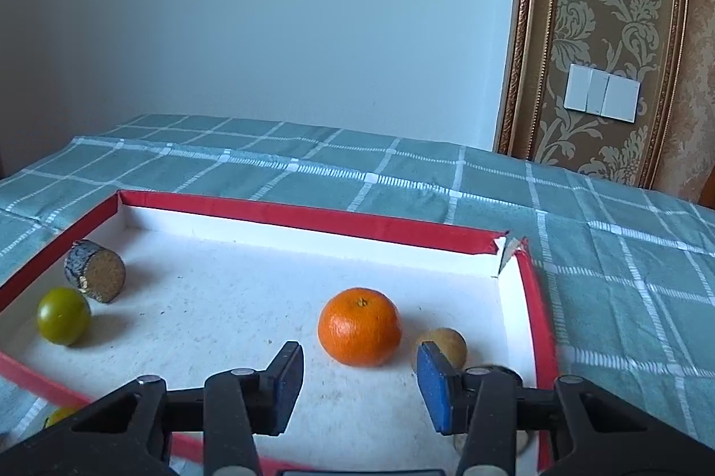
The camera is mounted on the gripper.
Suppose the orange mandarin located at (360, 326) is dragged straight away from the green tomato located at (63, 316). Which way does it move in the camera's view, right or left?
Right.
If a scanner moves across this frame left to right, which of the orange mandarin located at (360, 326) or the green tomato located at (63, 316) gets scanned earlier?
The green tomato.
